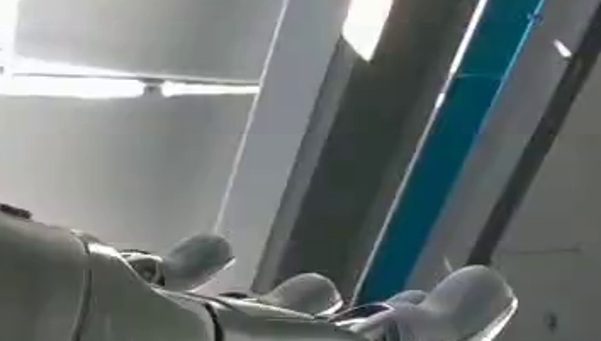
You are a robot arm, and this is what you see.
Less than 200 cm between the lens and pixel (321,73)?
Nope

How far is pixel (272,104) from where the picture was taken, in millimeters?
About 2767 mm

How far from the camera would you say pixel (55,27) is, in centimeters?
About 236.7 cm

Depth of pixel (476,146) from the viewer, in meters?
About 2.201 m

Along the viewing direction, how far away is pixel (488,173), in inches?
About 90.2 in

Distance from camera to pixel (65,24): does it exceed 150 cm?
Yep

